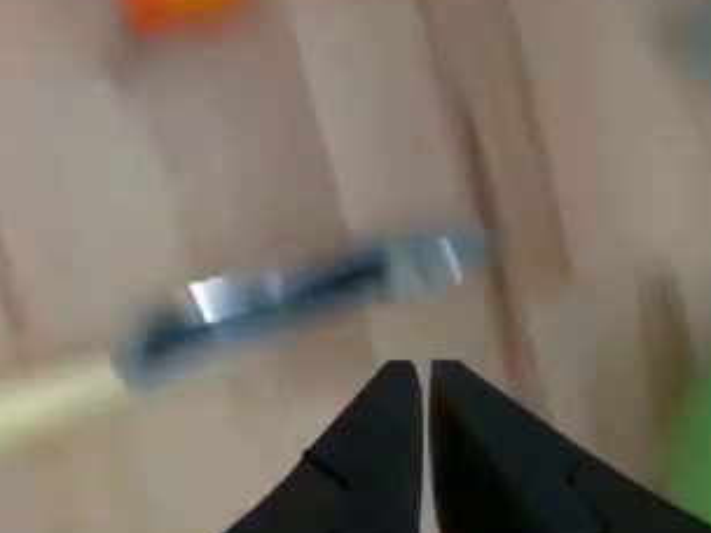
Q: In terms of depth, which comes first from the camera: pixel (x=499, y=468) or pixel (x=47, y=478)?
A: pixel (x=499, y=468)
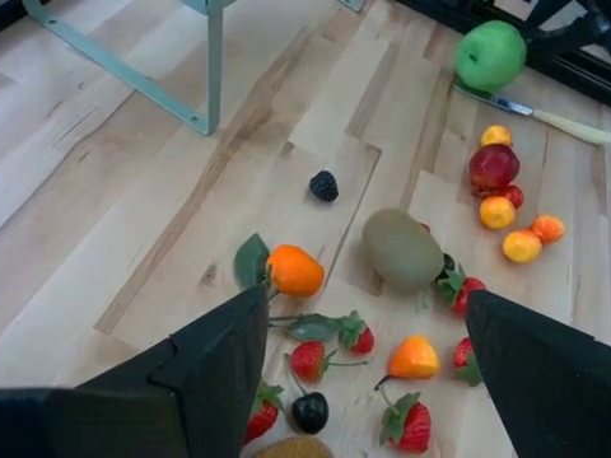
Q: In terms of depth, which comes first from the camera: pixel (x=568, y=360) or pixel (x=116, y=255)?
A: pixel (x=568, y=360)
